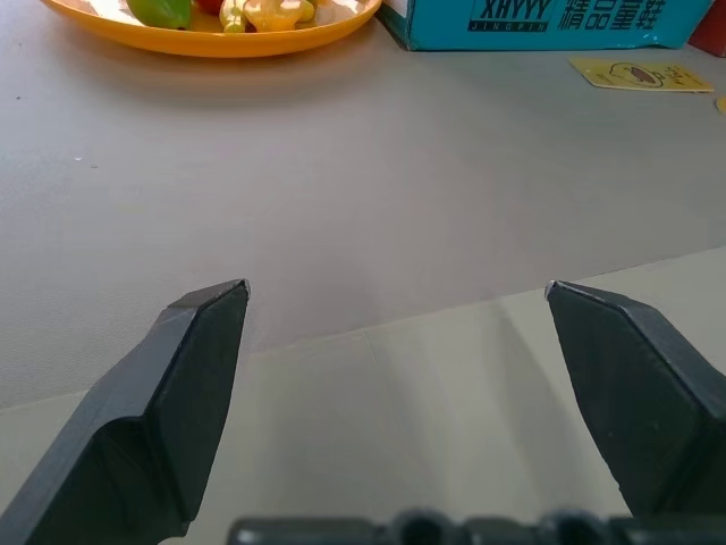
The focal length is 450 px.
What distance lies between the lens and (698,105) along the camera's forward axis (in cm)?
27.1

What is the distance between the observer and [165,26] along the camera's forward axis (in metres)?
0.236

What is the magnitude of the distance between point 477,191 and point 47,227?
0.526ft

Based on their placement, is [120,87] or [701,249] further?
[120,87]

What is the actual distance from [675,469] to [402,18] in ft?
0.921

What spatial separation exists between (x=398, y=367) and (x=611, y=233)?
0.359 feet

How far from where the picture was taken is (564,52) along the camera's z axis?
307mm

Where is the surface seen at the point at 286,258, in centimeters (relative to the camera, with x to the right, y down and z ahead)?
(-2.6, -0.5, 15.1)

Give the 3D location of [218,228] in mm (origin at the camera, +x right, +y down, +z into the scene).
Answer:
(-51, -16, 157)

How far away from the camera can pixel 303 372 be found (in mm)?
122

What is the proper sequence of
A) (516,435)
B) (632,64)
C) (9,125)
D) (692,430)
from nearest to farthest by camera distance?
(692,430)
(516,435)
(9,125)
(632,64)

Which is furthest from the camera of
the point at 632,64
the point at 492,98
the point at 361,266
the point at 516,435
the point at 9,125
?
the point at 632,64

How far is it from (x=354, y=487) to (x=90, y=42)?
270mm

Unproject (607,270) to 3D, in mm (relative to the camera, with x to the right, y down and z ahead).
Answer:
(88, -1, 161)

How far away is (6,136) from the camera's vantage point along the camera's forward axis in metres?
0.182

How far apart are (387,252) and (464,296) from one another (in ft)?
0.101

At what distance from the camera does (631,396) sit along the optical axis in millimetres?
73

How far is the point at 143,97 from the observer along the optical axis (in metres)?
0.212

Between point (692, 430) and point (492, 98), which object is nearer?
point (692, 430)

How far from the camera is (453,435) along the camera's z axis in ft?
0.376

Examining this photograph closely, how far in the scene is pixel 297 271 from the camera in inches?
5.81

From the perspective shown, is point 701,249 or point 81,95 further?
point 81,95

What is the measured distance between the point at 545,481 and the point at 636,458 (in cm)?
4.3
